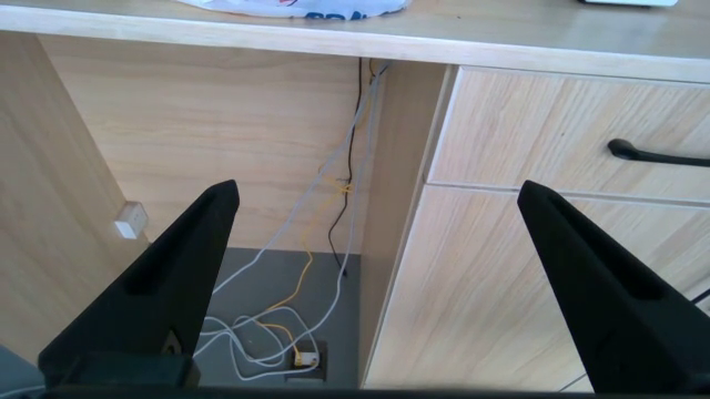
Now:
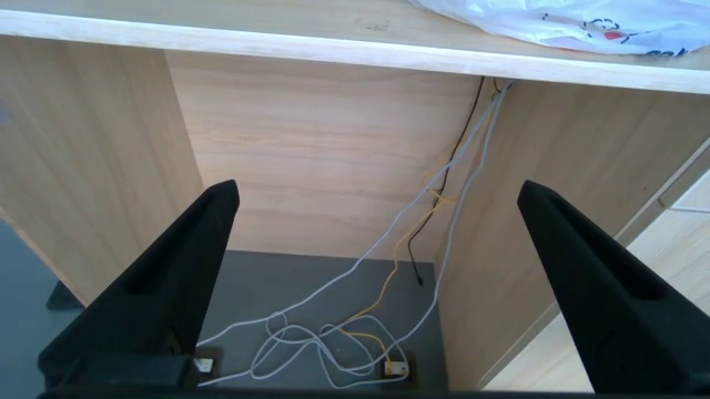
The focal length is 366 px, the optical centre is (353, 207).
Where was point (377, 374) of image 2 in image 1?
[287, 364]
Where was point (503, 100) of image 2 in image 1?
[380, 83]
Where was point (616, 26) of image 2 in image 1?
out of view
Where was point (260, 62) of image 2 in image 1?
[137, 51]
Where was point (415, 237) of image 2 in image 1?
[334, 228]
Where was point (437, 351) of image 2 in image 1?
[351, 343]
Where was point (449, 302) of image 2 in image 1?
[361, 293]
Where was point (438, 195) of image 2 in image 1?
[347, 185]
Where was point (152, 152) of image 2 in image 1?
[28, 140]
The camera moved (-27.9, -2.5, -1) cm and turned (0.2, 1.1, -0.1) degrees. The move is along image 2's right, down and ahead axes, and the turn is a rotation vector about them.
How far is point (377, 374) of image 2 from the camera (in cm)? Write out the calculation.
In image 1: (287, 364)
Lens distortion: small
Without the rotation = (287, 364) rotated by (-0.2, -1.1, 0.1) degrees = (279, 366)
Parallax in x = 279 - 377 = -98 px
Pixels from centre = 279 - 353 = -74 px
Depth = (focal length · move right - pixels from centre · move ahead) / parallax = (366 · (-27.9) - (-74) · (-1)) / (-98) = (-10211.4 - 74) / (-98) = -10285.4 / (-98) = 105.0 cm
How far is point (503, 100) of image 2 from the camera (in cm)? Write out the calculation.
In image 1: (380, 83)
Lens distortion: small
Without the rotation = (380, 83) rotated by (-0.2, -1.1, 0.1) degrees = (373, 85)
Parallax in x = 373 - 503 = -130 px
Pixels from centre = 373 - 353 = 20 px
Depth = (focal length · move right - pixels from centre · move ahead) / parallax = (366 · (-27.9) - 20 · (-1)) / (-130) = (-10211.4 - (-20)) / (-130) = -10191.4 / (-130) = 78.4 cm
